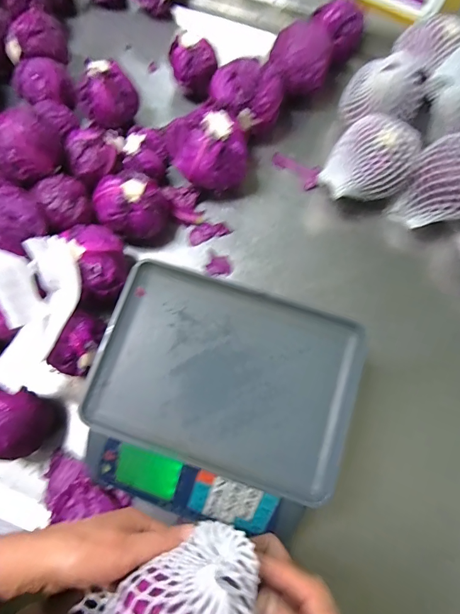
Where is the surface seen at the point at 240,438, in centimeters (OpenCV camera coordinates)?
(1.3, 16.7, 45.0)

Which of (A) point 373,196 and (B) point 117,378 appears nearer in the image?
(B) point 117,378

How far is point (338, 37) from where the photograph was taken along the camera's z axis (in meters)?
0.69

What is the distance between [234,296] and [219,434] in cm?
18.5

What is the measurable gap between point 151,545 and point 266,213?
0.55 metres

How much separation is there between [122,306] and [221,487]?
279 millimetres

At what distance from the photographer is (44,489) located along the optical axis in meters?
0.55

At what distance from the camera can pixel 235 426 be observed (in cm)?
45.4

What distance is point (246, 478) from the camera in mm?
441

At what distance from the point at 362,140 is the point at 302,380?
0.40 m

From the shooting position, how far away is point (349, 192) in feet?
2.06

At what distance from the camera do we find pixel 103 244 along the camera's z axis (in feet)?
1.80

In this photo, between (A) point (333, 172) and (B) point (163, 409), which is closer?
(B) point (163, 409)

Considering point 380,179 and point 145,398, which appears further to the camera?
point 380,179

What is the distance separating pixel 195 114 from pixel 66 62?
1.129 ft

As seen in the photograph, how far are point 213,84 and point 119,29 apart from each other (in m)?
0.31

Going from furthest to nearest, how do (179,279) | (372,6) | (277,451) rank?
(372,6)
(179,279)
(277,451)

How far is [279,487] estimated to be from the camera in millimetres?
438

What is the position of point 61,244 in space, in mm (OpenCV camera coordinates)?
(-245, -91, 518)

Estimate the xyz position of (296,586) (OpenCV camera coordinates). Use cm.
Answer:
(5.6, 23.5, 29.6)

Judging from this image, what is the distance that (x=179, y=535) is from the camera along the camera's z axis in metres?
0.32

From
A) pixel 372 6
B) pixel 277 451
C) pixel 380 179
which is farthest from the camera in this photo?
pixel 372 6

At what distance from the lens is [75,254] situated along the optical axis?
52.2 cm
